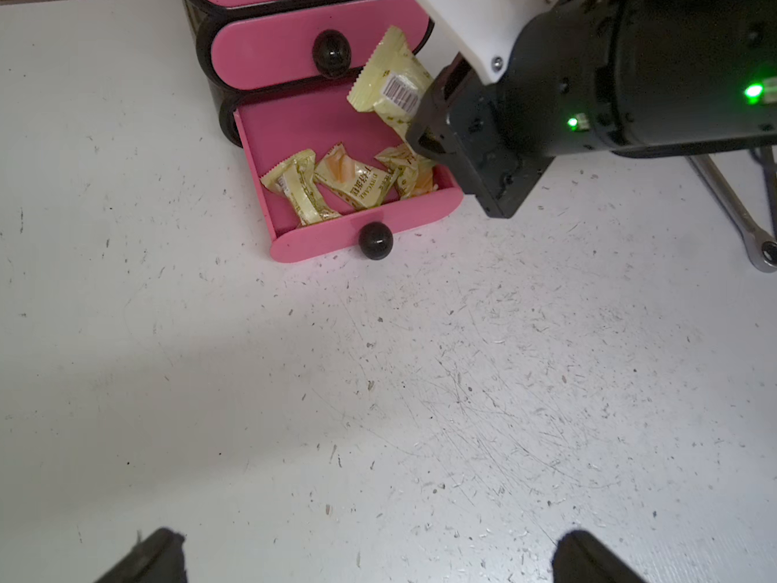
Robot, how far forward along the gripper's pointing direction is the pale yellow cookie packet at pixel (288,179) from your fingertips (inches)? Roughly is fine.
Close to 11 in.

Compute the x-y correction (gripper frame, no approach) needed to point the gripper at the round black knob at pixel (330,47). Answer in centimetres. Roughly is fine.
The gripper should go 3 cm left and 13 cm up.

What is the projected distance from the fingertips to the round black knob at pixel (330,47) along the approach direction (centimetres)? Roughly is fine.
Close to 29 cm.

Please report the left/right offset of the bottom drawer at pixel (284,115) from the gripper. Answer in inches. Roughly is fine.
Something like 4 in left.

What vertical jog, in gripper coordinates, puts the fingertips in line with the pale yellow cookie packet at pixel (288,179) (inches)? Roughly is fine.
It's 2 in up.

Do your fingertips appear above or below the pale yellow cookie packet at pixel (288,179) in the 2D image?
The fingertips appear below the pale yellow cookie packet at pixel (288,179) in the 2D image.

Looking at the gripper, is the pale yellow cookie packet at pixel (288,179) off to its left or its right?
Left, I think.

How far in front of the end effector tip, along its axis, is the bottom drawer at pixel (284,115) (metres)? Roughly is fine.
It's 0.37 m.

